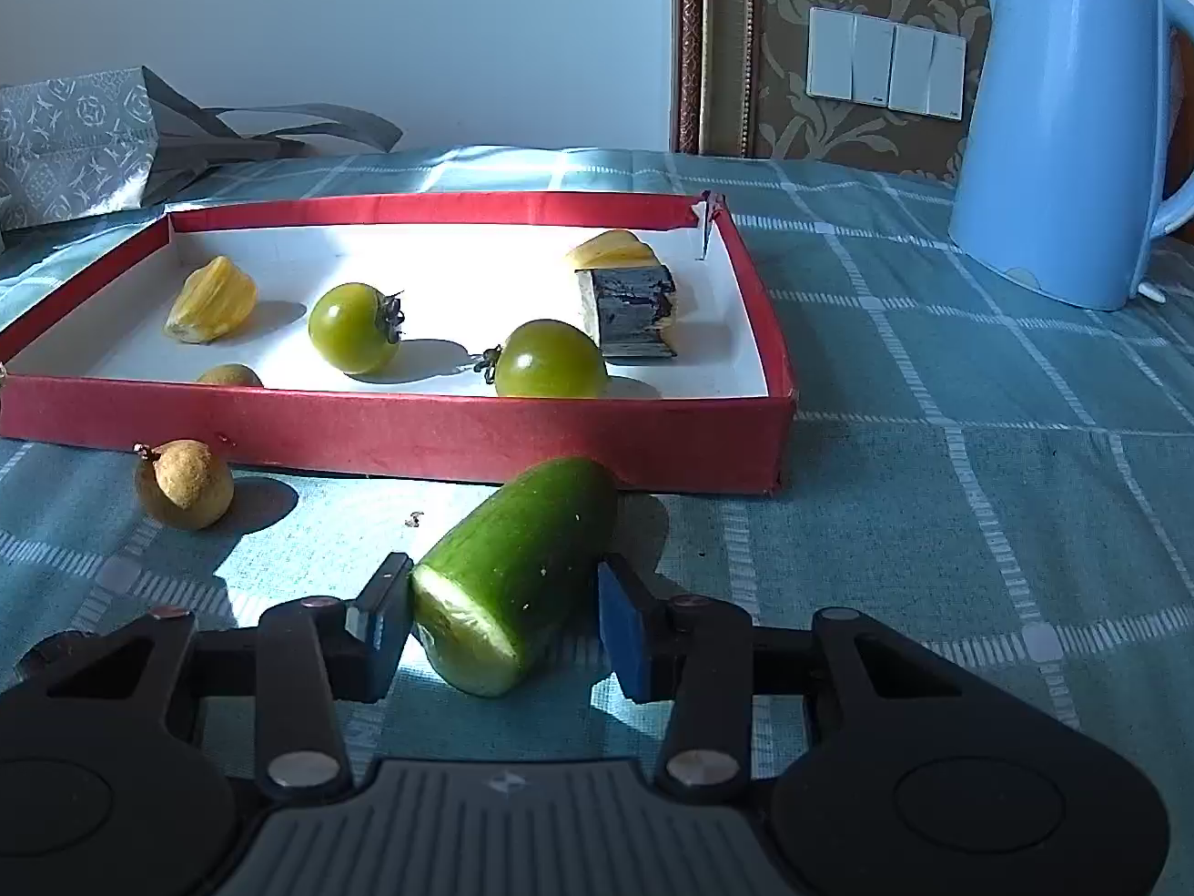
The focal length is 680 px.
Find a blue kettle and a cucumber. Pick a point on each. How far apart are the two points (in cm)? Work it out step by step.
Blue kettle: at (1064, 208), depth: about 29.5 cm
Cucumber: at (508, 574), depth: about 14.0 cm
Offset across the image: about 37.2 cm
Depth offset = 29.5 - 14.0 = 15.5 cm
Distance = sqrt(offset across the image^2 + depth offset^2) = sqrt(37.2^2 + 15.5^2) = 40.3 cm
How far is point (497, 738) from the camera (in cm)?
13.7
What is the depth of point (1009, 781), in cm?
4.4
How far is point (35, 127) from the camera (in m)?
0.441
